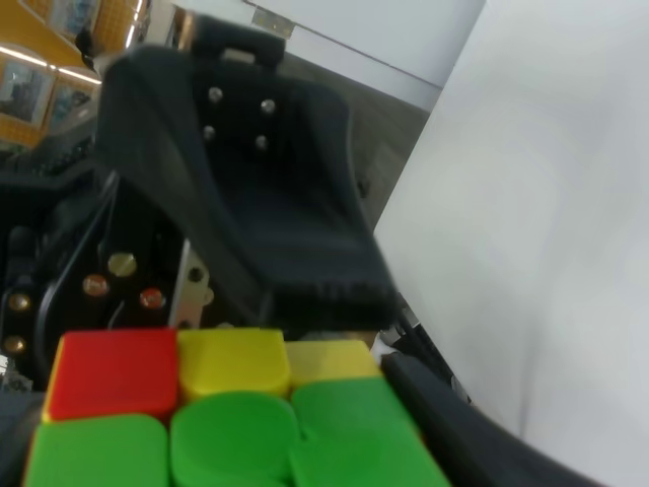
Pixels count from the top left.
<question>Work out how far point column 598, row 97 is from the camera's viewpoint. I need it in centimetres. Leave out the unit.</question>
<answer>34.1</answer>
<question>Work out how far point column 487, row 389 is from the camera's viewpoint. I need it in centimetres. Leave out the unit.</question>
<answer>39.7</answer>
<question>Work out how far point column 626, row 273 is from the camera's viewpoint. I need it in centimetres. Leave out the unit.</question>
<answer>31.4</answer>
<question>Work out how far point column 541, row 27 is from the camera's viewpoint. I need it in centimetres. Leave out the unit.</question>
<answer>38.7</answer>
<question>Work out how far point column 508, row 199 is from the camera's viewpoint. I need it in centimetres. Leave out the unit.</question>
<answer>39.4</answer>
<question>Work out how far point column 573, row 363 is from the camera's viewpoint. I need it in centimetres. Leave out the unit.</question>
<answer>33.7</answer>
